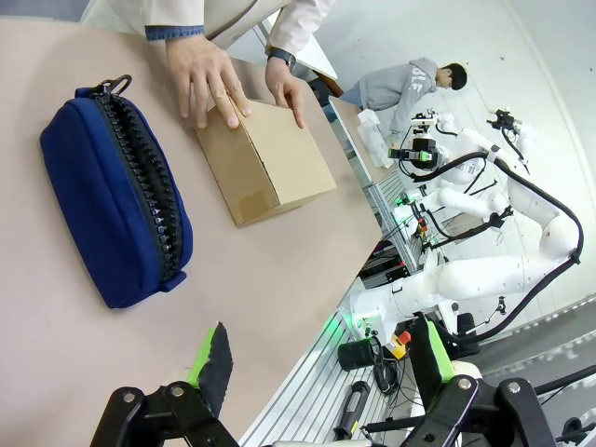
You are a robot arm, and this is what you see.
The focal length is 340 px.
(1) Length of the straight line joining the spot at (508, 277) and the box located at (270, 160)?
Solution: 63.9 cm
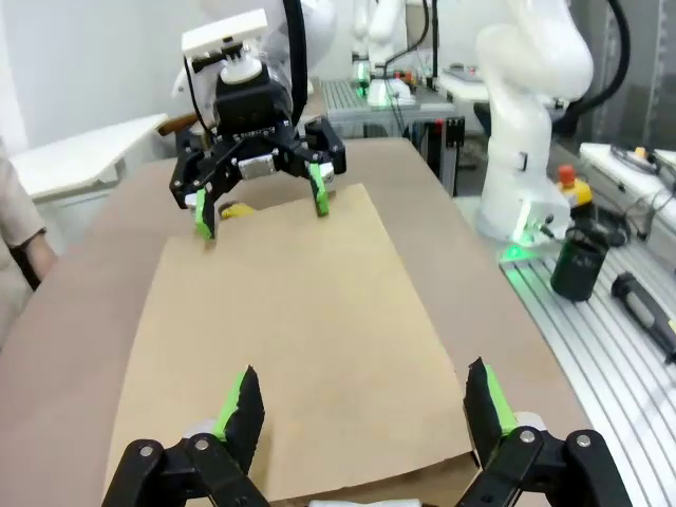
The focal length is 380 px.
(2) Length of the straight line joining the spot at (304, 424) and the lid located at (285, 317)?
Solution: 7.1 cm
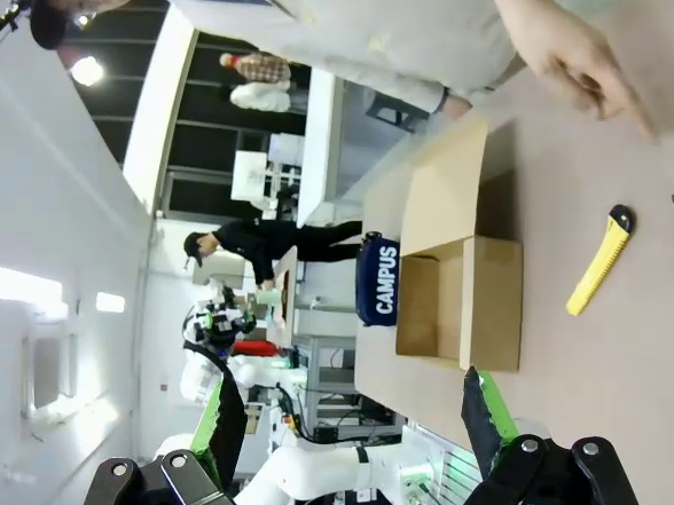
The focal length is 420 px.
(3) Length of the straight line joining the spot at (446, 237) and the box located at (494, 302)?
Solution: 12.7 cm
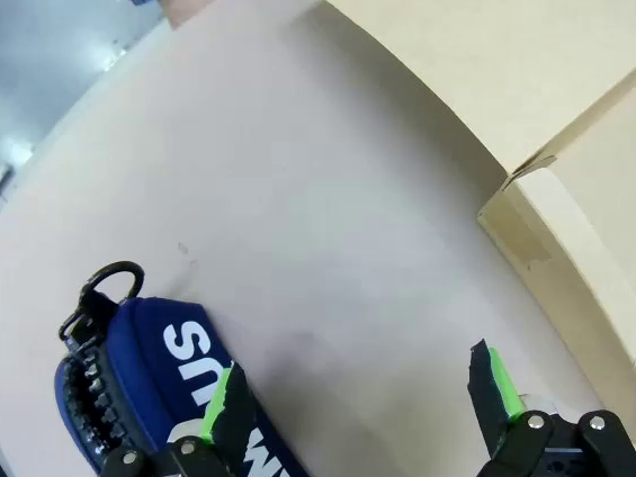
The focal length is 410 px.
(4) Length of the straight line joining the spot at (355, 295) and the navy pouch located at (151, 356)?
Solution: 12.4 cm
